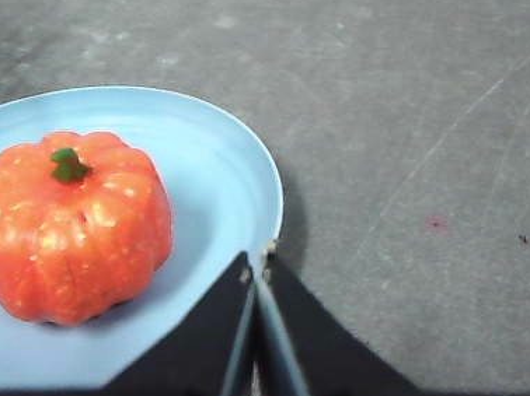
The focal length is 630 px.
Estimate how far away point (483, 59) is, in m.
0.398
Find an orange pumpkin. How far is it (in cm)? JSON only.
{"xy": [69, 214], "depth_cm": 22.9}
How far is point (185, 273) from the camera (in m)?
0.273
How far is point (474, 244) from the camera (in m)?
0.280
